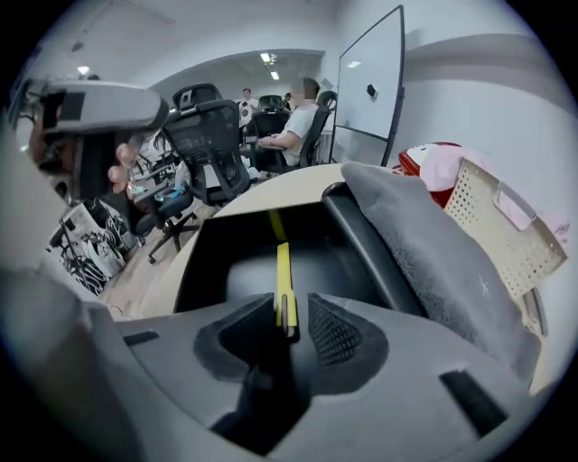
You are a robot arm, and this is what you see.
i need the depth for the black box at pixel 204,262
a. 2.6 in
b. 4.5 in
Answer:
b. 4.5 in
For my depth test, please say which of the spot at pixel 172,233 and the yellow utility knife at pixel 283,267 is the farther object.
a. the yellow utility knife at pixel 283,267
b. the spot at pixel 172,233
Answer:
b. the spot at pixel 172,233
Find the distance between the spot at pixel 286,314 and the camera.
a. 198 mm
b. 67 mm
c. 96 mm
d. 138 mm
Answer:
c. 96 mm
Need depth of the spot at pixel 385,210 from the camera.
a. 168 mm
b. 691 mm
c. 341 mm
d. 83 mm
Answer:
d. 83 mm
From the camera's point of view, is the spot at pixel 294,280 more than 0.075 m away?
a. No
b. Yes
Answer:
b. Yes
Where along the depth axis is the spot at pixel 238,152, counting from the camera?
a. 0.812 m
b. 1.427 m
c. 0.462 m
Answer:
a. 0.812 m
